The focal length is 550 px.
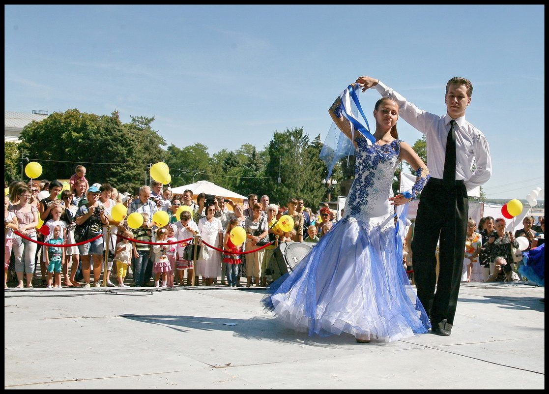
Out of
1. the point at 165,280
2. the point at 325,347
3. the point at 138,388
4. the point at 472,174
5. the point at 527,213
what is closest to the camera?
the point at 138,388

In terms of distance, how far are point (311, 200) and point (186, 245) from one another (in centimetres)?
6129

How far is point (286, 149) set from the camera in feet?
242

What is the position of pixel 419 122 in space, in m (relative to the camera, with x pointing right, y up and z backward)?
(1.49, 0.77, -5.64)

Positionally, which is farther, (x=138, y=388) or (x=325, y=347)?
(x=325, y=347)

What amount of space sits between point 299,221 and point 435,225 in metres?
6.25

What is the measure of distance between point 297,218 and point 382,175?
666cm

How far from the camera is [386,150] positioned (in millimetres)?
5121

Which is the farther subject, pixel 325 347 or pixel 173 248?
pixel 173 248

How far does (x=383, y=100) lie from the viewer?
5277 millimetres

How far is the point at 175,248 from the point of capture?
9906 mm

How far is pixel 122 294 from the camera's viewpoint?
729 centimetres

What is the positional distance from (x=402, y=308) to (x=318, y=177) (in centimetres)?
6805

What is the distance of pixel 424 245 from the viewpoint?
5.51m

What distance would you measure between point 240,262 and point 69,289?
11.3 feet

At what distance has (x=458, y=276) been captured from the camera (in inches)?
216

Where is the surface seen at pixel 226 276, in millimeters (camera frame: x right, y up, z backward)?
(-912, -1507, -10391)

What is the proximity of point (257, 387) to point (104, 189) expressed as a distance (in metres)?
7.16

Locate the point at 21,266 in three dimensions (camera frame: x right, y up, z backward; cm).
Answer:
(-388, -107, -842)

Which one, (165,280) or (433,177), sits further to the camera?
(165,280)

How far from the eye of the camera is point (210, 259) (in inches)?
406

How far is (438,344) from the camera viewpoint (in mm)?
4789

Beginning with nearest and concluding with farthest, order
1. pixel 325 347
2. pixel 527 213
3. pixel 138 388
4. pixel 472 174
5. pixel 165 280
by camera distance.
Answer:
1. pixel 138 388
2. pixel 325 347
3. pixel 472 174
4. pixel 165 280
5. pixel 527 213
